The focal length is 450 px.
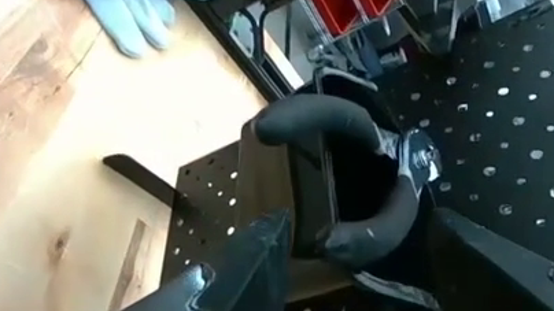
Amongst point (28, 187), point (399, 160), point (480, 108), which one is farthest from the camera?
point (28, 187)

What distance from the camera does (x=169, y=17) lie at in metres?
0.511

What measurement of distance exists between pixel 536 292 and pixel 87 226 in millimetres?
315

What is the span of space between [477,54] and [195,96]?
0.326 meters

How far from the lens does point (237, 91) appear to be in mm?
615

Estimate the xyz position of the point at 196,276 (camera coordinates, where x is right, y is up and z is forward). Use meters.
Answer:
(-0.012, -0.019, 0.070)

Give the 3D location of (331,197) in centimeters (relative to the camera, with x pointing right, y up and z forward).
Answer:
(1.6, -1.2, 12.9)

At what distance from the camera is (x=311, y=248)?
4.80 inches

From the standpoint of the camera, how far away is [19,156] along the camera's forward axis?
0.301 metres

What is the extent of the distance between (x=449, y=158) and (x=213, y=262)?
0.207 metres

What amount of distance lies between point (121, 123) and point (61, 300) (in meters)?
0.159

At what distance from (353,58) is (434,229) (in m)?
3.989

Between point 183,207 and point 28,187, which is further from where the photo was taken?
point 183,207

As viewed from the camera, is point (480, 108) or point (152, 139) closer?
point (480, 108)

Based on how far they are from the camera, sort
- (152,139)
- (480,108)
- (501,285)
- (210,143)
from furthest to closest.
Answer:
(210,143)
(152,139)
(480,108)
(501,285)

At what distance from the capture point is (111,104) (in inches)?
15.48

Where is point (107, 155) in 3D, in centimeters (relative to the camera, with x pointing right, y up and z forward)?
(-13.4, 0.0, 36.6)

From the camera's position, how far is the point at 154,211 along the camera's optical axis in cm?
38.7

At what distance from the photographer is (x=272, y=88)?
26.90 inches

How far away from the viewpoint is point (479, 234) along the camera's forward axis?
0.274ft

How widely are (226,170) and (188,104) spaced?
162 millimetres

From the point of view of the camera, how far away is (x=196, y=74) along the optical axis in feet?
1.755

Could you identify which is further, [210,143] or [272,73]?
[272,73]
